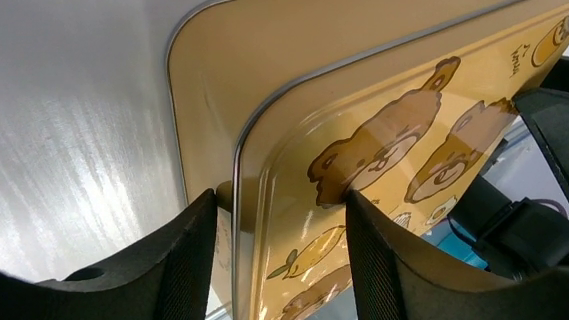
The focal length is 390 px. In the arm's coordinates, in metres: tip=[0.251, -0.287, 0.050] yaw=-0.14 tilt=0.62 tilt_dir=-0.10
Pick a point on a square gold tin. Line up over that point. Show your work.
Square gold tin: pixel (369, 78)
Where the gripper would land: (280, 198)
Offset right in the picture ≈ 0.021 m
Offset up in the picture ≈ 0.056 m
Picture right, in the arm's axes = (cos(yaw), sin(yaw)) = (cos(-0.14), sin(-0.14)) = (0.990, -0.140)
Picture up, in the arm's axes = (-sin(yaw), cos(yaw)) = (0.140, 0.990)
Move = offset right · picture right + offset up · picture up = 0.021 · (0.990, -0.140) + 0.056 · (0.140, 0.990) = (0.029, 0.053) m
Goal = tip + move = (0.251, -0.287) + (0.029, 0.053) = (0.280, -0.234) m
Length of the move = √(0.029² + 0.053²) = 0.060 m
Lined up before the move (within 0.02 m)? 0.060 ≥ 0.02, so no
